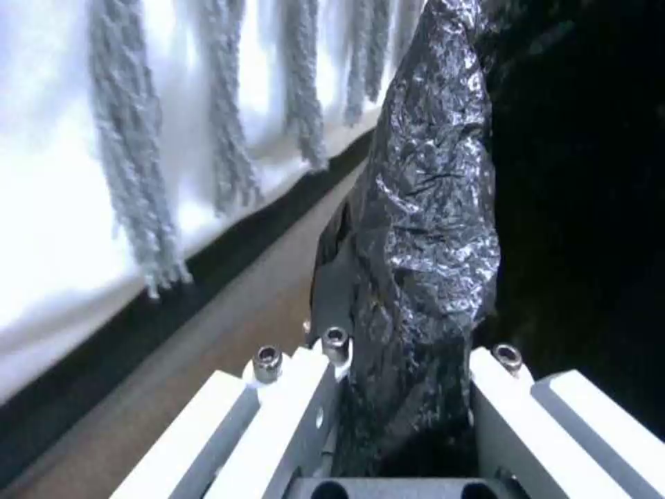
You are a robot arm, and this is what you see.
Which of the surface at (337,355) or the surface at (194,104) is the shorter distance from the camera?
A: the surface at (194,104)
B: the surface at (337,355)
B
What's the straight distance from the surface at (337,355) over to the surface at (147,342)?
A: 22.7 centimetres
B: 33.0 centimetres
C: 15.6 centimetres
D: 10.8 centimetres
B
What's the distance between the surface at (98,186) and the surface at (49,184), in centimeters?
2.0 centimetres
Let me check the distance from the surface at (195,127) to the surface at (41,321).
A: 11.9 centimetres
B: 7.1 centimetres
A
